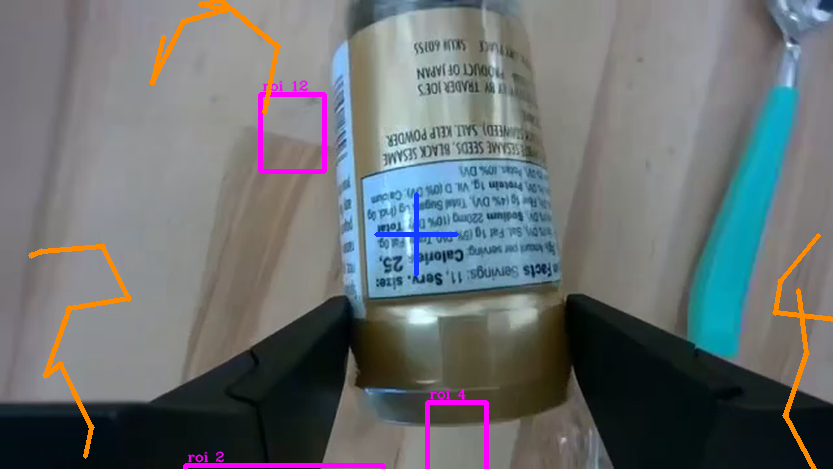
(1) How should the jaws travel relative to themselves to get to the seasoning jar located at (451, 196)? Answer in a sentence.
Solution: Go 0.1 inches to the left, 1.3 inches up and 0.3 inches back.
